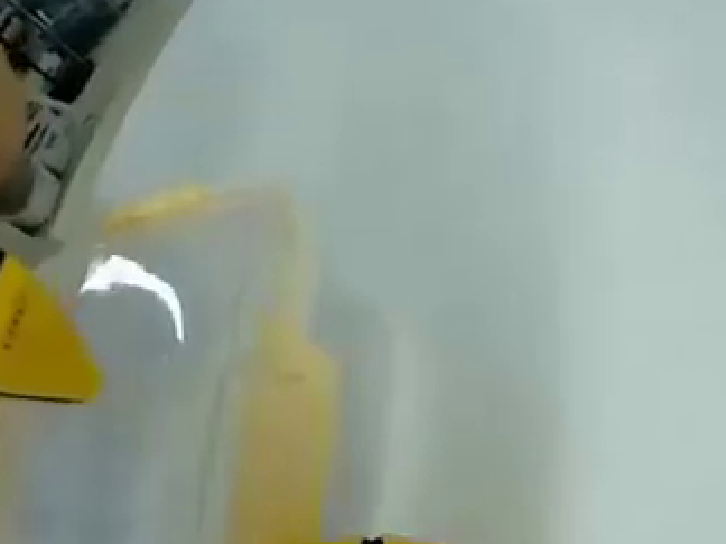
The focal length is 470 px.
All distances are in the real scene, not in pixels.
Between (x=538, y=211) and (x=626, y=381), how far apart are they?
0.241 ft

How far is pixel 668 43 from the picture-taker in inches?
7.36

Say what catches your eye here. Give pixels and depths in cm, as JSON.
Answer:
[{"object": "white desk", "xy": [630, 236], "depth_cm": 15.6}]

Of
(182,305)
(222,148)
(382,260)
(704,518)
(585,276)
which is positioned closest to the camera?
(704,518)

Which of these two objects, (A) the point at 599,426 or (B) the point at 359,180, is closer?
(A) the point at 599,426

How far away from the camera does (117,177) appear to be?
33.2cm

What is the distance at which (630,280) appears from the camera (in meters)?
0.149

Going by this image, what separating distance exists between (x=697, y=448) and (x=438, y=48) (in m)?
0.231

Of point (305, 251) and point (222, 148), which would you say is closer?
point (305, 251)

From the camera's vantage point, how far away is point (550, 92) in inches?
7.86

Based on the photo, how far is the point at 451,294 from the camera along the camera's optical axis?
175 millimetres

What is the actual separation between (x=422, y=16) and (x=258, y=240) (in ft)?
0.567

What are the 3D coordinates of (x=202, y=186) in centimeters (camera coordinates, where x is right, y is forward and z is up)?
(-9.5, 27.1, 5.3)

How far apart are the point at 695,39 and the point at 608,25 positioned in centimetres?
4.9

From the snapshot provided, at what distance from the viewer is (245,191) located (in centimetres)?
25.0

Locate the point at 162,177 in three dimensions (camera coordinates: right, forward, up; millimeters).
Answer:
(-135, 299, 67)

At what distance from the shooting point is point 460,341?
0.542ft

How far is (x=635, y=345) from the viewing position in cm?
13.9
